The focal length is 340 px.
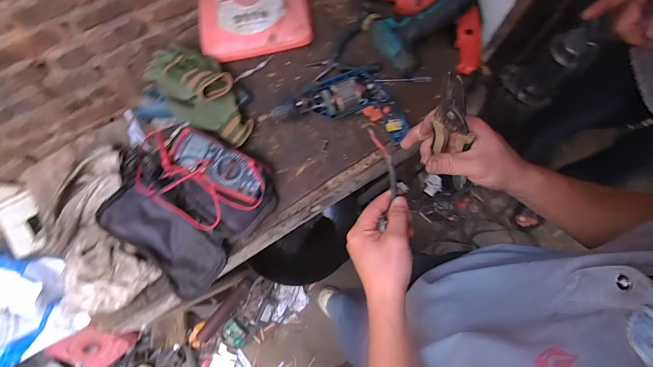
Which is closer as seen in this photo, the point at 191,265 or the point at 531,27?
the point at 191,265

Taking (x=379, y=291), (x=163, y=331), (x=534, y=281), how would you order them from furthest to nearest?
(x=163, y=331) > (x=379, y=291) > (x=534, y=281)

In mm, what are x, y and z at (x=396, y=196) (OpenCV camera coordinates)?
(85, 16, 416)

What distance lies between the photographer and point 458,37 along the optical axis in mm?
686

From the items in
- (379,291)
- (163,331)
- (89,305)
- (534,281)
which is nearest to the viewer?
(534,281)

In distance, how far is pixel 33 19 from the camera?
70.3 cm

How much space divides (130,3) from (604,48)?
3.991ft

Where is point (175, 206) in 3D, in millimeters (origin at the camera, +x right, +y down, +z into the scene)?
(-270, 41, 611)

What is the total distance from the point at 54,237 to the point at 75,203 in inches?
2.59

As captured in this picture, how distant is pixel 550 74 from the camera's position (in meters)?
1.421

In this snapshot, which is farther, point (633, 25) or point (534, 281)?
point (633, 25)

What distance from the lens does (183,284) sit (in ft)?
1.970

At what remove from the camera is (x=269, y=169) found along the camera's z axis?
25.46 inches

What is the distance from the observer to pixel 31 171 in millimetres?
696

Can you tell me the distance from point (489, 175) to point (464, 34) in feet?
1.368

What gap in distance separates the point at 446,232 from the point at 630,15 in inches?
45.32

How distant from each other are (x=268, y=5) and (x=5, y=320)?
50.27 inches

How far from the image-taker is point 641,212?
0.399 m

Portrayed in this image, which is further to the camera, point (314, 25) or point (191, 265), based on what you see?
point (314, 25)

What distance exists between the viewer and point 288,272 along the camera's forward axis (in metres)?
0.856

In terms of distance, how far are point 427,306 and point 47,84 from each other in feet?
3.295

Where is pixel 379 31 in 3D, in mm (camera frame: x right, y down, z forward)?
(107, -310, 699)

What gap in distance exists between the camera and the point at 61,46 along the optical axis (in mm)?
773
